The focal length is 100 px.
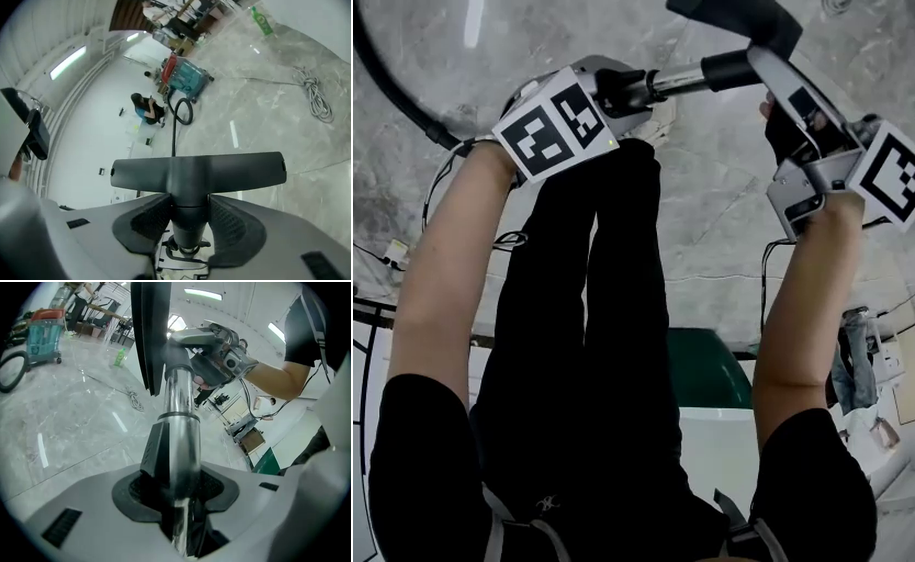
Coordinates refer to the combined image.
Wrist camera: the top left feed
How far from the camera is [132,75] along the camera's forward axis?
3.745 m

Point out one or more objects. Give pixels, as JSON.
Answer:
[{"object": "coiled cord", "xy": [317, 99]}, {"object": "green bottle", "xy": [262, 20]}, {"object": "T-shaped nozzle", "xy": [196, 169]}]

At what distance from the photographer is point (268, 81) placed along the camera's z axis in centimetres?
35.5

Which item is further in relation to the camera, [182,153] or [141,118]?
[141,118]

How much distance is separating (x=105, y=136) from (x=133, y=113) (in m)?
1.153

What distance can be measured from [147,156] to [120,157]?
3.190ft

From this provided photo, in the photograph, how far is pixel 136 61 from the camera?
13.542ft

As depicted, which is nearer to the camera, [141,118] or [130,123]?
[141,118]

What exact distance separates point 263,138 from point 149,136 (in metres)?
2.706

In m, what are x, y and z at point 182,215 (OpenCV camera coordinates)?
(0.004, 0.067, 0.074)

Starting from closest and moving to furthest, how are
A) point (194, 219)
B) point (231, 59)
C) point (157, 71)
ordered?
point (194, 219), point (231, 59), point (157, 71)

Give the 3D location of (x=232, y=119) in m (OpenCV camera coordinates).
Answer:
(0.339, -0.131, 0.530)

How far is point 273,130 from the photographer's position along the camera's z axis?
0.305 metres

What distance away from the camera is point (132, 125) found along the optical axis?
8.763 feet

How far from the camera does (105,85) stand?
306.5 centimetres

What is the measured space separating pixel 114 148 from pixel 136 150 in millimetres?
1017

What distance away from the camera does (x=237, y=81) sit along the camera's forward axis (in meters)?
0.564

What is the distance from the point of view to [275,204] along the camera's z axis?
20.9cm
